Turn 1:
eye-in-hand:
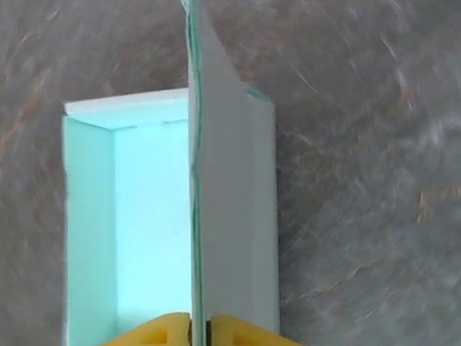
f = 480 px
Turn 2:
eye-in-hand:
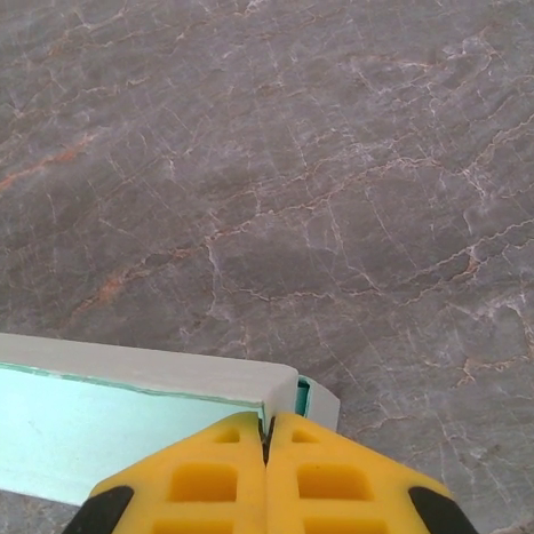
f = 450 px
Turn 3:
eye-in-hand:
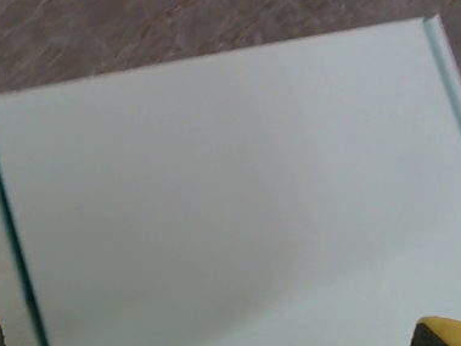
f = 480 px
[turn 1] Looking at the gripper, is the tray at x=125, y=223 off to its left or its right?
left
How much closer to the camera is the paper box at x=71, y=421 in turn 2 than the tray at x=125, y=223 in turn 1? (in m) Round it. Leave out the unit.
0.15
